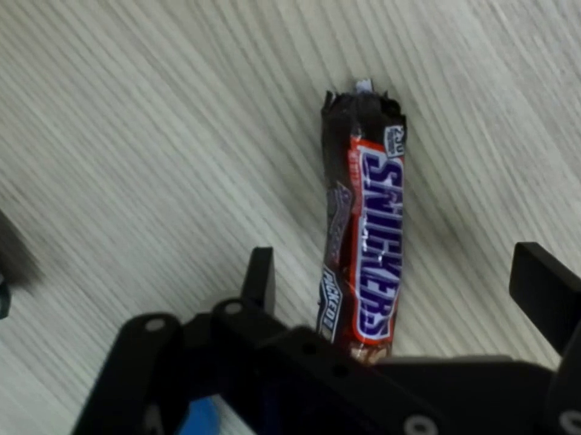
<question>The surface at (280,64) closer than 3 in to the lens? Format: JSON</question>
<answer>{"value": false}</answer>
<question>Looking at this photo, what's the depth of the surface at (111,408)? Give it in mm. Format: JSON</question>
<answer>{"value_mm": 86}</answer>
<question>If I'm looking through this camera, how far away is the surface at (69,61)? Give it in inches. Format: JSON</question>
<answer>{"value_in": 7.2}</answer>
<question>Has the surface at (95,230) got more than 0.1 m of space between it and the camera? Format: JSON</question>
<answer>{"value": true}</answer>
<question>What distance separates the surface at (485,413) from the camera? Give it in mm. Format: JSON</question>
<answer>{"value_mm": 82}</answer>
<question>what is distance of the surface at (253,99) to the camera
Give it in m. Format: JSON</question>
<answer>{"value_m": 0.179}</answer>
